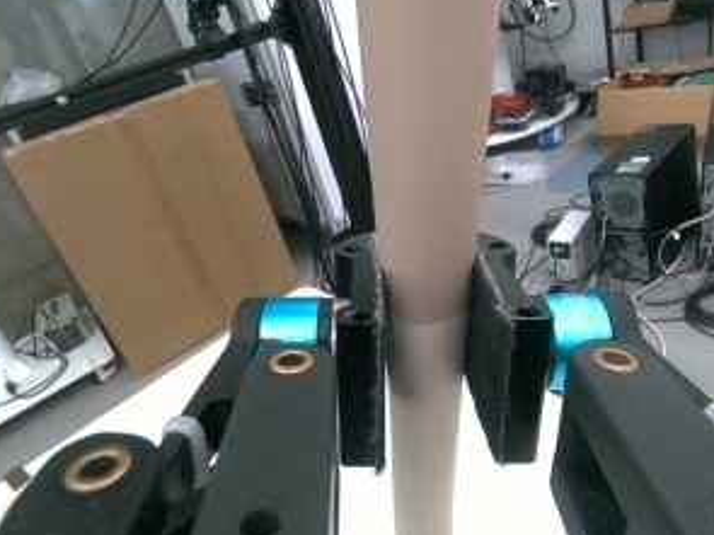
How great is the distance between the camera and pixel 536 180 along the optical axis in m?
2.443

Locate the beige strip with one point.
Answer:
(422, 114)

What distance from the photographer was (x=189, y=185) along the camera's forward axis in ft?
6.215

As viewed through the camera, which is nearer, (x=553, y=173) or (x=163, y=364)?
(x=163, y=364)

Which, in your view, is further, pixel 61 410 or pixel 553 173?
pixel 553 173

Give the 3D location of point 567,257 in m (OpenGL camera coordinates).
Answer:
(0.662, 0.031, -1.639)

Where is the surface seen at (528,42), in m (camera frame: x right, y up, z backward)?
(1.043, 1.365, -3.138)

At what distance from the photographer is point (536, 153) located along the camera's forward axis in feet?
8.866

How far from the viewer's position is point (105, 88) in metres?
1.121

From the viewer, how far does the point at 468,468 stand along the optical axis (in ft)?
1.427

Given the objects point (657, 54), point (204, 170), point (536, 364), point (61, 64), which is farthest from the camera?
point (657, 54)

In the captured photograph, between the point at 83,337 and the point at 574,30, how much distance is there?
2.952 meters

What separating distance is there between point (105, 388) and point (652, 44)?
10.152 feet

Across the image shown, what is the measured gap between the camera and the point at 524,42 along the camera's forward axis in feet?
10.379

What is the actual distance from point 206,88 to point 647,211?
147.3 cm

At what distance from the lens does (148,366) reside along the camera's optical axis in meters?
1.986

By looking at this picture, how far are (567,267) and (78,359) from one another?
1823 millimetres

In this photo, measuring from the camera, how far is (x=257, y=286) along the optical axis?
6.984ft
